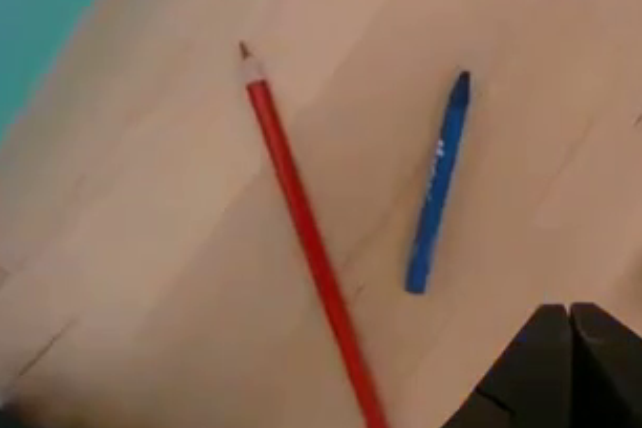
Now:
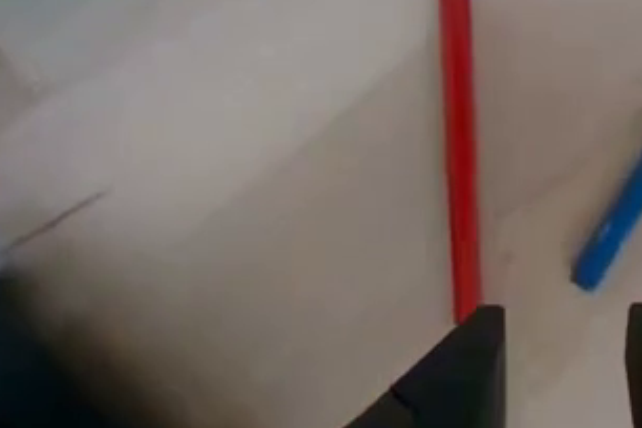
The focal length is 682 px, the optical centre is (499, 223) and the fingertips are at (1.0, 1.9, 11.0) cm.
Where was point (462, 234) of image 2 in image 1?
[323, 281]
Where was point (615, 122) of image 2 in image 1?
[401, 185]
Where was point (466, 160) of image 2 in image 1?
[313, 231]
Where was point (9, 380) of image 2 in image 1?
out of view
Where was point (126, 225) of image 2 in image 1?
[92, 341]
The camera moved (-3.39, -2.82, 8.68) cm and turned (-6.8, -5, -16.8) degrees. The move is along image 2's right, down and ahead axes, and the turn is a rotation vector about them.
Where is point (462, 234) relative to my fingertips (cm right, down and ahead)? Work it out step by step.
Match in image 1: (323, 281)
Lens distortion: small
Corrected for the turn = (323, 281) rotated by (6.8, 5, 16.8) degrees = (387, 157)
Parallax in y = 157 − 234 = -77 px
Pixels from centre = 157 − 223 = -66 px
Depth = (focal length × move down − pixels from centre × move ahead) ÷ parallax = (682 × (-2.82) − (-66) × 8.68) ÷ (-77) = (-1923.24 − (-572.88)) ÷ (-77) = -1350.36 ÷ (-77) = 17.5 cm
Right of the camera = (x − centre x) × depth ÷ focal length = (462 − 499) × 17.5 ÷ 682 = -0.9 cm
Down from the camera = (y − centre y) × depth ÷ focal length = (234 − 223) × 17.5 ÷ 682 = 0.3 cm
Offset = (right, down, depth) − fingertips = (-0.9, 0.3, 17.5) − (1.0, 1.9, 11.0) = (-1.9, -1.6, 6.5) cm
Would the fingertips close on that exact spot? no
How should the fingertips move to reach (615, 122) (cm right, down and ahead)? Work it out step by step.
Match in image 1: (401, 185)
Lens distortion: small
Corrected for the turn = (401, 185) rotated by (6.8, 5, 16.8) degrees = (486, 86)
Parallax in x = 486 − 615 = -129 px
Pixels from centre = 486 − 499 = -13 px
Depth = (focal length × move right − pixels from centre × move ahead) ÷ parallax = (682 × (-3.39) − (-13) × 8.68) ÷ (-129) = (-2311.98 − (-112.84)) ÷ (-129) = -2199.14 ÷ (-129) = 17.0 cm
Right of the camera = (x − centre x) × depth ÷ focal length = (615 − 499) × 17.0 ÷ 682 = 2.9 cm
Down from the camera = (y − centre y) × depth ÷ focal length = (122 − 223) × 17.0 ÷ 682 = -2.5 cm
Offset = (right, down, depth) − fingertips = (2.9, -2.5, 17.0) − (1.0, 1.9, 11.0) = (1.9, -4.4, 6.0) cm
Would the fingertips close on that exact spot? no
